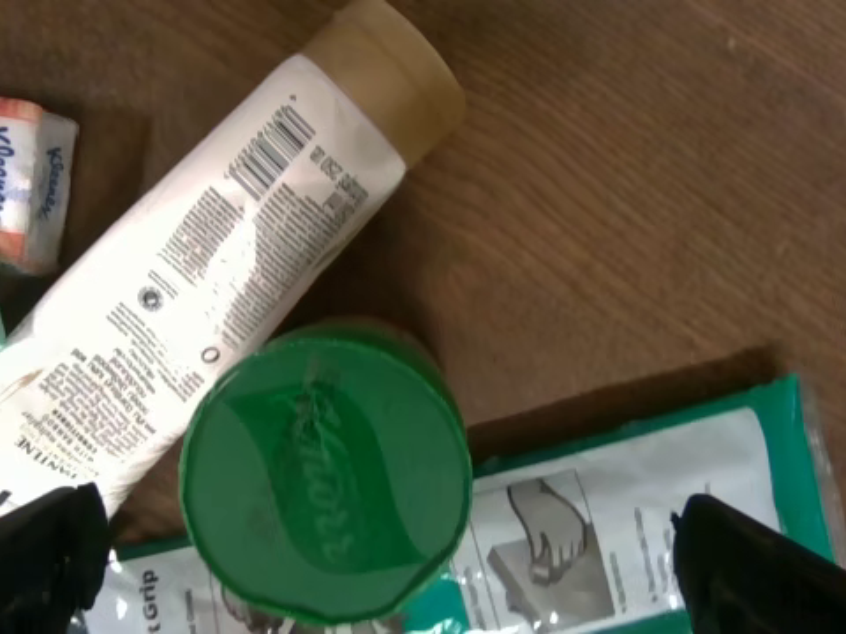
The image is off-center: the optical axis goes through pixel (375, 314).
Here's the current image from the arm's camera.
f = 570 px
- What move, in centimeters along the camera axes (x right, y up, z backward), would bring the gripper's fingertips exactly to the green-lidded jar?
= [-1.0, 0.3, -3.1]
